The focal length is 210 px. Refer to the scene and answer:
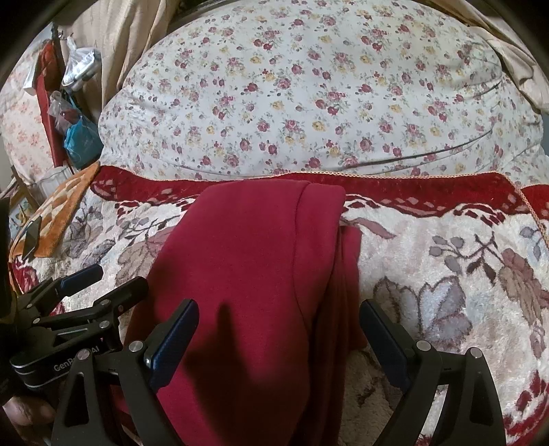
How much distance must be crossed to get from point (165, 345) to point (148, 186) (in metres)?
0.591

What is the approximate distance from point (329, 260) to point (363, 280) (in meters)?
0.080

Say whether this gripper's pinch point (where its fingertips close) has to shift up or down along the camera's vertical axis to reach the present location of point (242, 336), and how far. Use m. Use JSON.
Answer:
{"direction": "down", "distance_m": 0.022}

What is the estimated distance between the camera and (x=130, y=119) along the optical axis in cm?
51.6

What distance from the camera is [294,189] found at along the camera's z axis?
0.200 meters

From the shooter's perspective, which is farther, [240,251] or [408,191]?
[408,191]

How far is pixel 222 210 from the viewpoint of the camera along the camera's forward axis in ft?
0.680

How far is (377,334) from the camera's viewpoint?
8.6cm

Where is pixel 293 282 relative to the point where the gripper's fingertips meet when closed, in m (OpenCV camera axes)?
(0.011, -0.010, 0.010)

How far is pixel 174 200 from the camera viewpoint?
417 millimetres

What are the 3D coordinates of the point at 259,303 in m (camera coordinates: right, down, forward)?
(-0.010, 0.039, 0.135)

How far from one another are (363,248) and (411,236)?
8.1cm

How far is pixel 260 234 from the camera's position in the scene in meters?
0.175

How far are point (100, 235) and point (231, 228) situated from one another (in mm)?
442

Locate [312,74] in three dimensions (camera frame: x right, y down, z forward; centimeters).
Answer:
(8.0, -37.0, 35.0)

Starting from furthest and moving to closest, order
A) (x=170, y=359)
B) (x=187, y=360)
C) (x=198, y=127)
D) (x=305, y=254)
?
(x=198, y=127)
(x=305, y=254)
(x=187, y=360)
(x=170, y=359)

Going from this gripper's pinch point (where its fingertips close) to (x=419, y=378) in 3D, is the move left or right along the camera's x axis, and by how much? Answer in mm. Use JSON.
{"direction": "right", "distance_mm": 47}

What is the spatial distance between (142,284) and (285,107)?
426 mm

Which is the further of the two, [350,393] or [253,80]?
[253,80]

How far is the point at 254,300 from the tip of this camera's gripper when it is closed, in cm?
1.8

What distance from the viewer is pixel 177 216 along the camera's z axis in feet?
1.144

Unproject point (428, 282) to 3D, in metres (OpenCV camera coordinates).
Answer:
(0.162, 0.042, 0.180)

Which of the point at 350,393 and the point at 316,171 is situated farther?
the point at 316,171

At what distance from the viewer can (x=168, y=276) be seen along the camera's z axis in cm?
16.8

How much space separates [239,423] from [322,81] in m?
0.542

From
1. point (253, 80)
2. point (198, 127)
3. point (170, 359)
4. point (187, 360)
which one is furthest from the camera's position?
point (198, 127)

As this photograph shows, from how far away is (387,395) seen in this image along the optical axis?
117 millimetres
